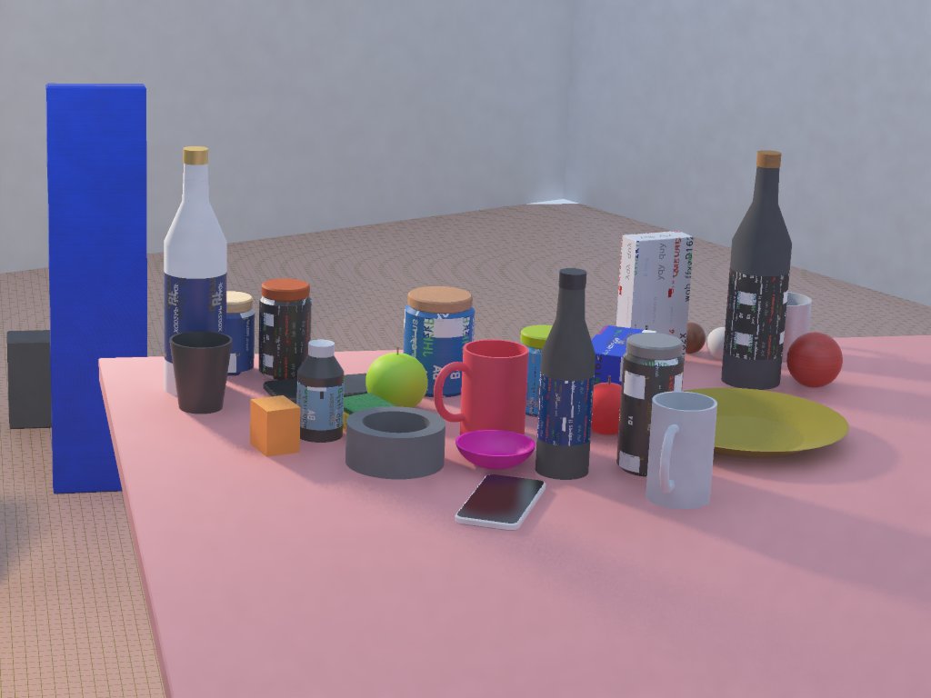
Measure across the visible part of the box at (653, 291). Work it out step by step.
Real span ≈ 9.4 cm
Opposite edges: (618, 289), (688, 294)
Span in the image = √((688 - 618)² + (294 - 289)²) = 70 px
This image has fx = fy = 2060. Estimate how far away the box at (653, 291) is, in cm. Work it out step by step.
Distance from the camera = focal length · real span / span in the image = 2060 · 9.4 / 70 = 276.6 cm
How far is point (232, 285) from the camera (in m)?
6.082
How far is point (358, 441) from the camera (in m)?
2.272
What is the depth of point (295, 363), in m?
2.591
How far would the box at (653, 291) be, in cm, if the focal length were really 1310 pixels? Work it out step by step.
Distance from the camera = focal length · real span / span in the image = 1310 · 9.4 / 70 = 175.9 cm
